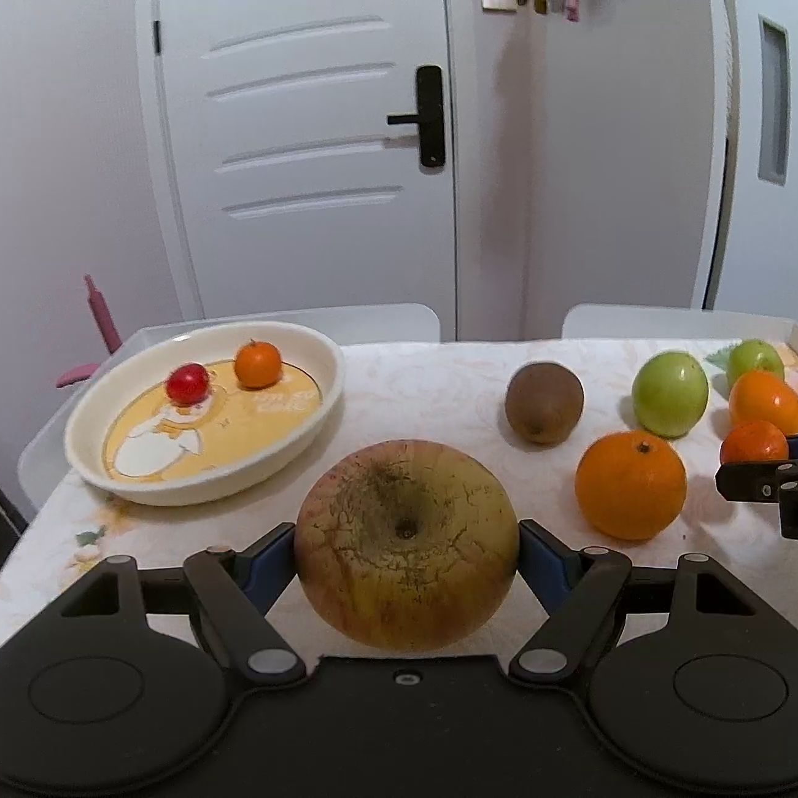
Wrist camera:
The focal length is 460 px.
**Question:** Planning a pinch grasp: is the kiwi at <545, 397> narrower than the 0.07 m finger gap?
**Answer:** Yep

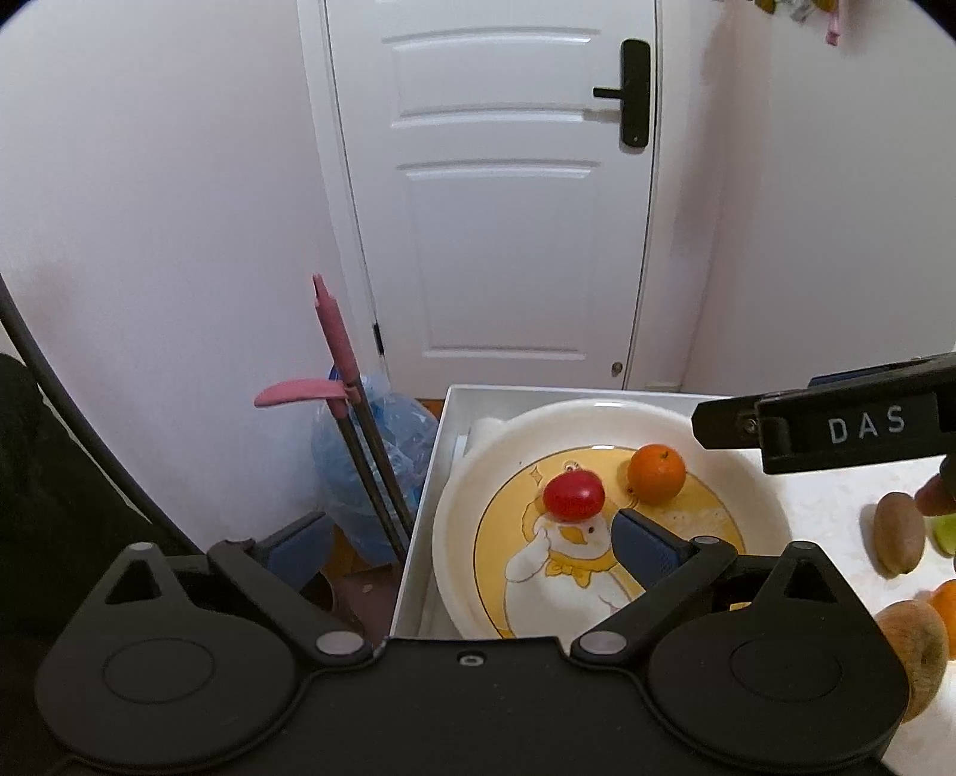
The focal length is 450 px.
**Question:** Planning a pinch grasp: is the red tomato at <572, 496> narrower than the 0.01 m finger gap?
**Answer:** Nope

